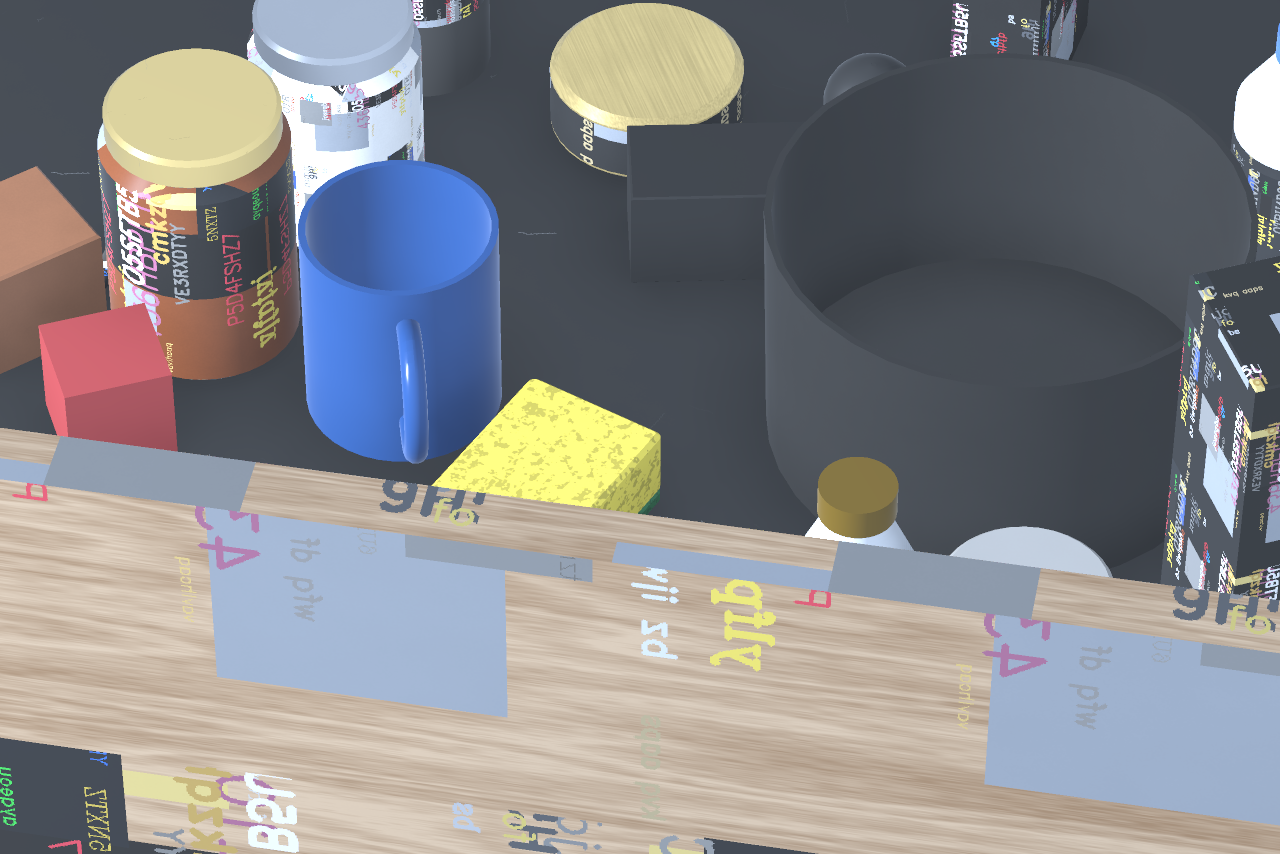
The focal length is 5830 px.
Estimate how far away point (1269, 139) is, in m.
2.424
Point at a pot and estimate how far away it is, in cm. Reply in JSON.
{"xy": [995, 281], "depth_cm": 249.2}
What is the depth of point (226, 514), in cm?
163.5
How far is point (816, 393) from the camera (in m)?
2.345
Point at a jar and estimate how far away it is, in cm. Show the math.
Position in the image: (201, 209)
Edges: (188, 49), (210, 379)
Size in pixels = √((210 - 188)² + (379 - 49)²) = 331 px
Physical size ≈ 14.0 cm
Depth = focal length × physical size / size in pixels = 5830 × 14.0 / 331 = 246.6 cm
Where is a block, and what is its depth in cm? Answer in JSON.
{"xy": [109, 379], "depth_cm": 238.8}
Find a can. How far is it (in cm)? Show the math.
Position in the image: (640, 78)
Edges: (551, 122), (731, 38)
Size in pixels = √((731 - 551)² + (122 - 38)²) = 199 px
Physical size ≈ 8.8 cm
Depth = focal length × physical size / size in pixels = 5830 × 8.8 / 199 = 257.8 cm
